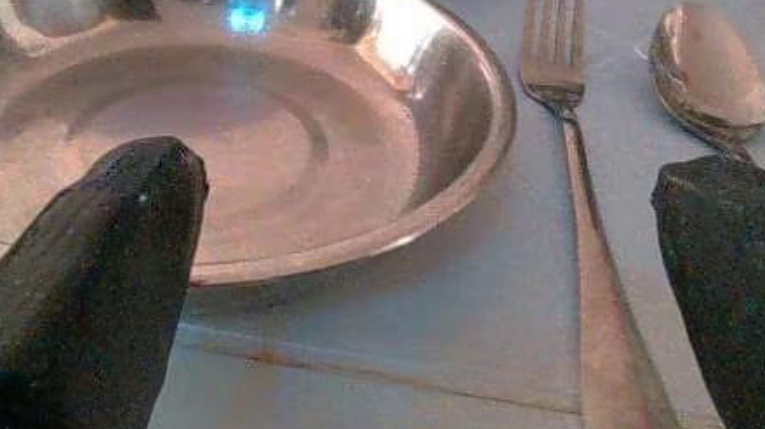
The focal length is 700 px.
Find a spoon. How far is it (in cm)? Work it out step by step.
Pixel: (710, 85)
Endpoints: (658, 26), (760, 128)
Apparent span = sqrt((760 - 658)**2 + (128 - 26)**2) = 144 px
Real span ~ 5.0 cm
Distance = focal length * real span / apparent span = 700 * 5.0 / 144 = 24.3 cm
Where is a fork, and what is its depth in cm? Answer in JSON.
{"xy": [628, 421], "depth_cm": 12.8}
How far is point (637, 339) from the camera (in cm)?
14.4
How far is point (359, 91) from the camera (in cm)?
20.9
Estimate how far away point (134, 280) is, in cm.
7.5
